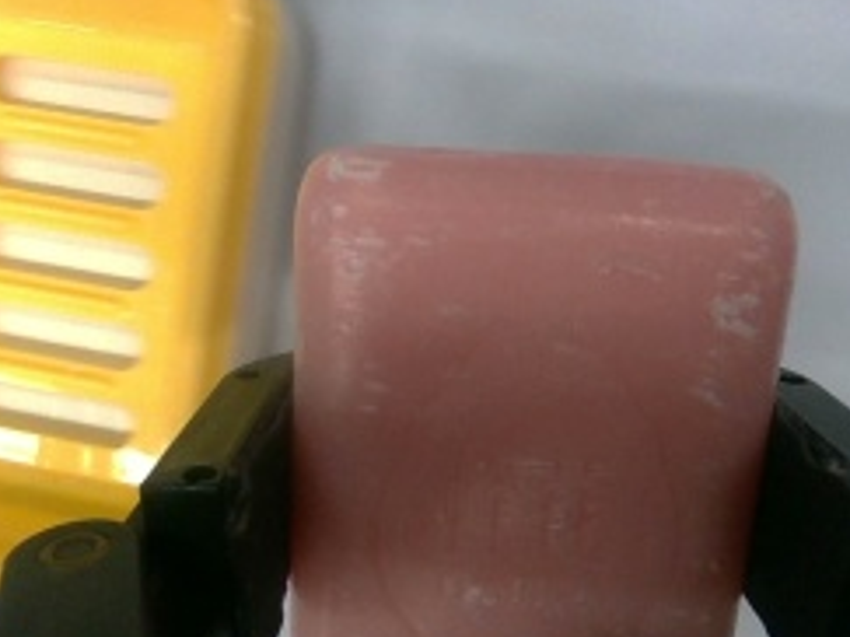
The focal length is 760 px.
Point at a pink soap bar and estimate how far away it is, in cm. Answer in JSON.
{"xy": [543, 295], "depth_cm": 6.4}
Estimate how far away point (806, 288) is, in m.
0.16
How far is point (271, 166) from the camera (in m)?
0.15
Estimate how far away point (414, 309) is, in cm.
6.5
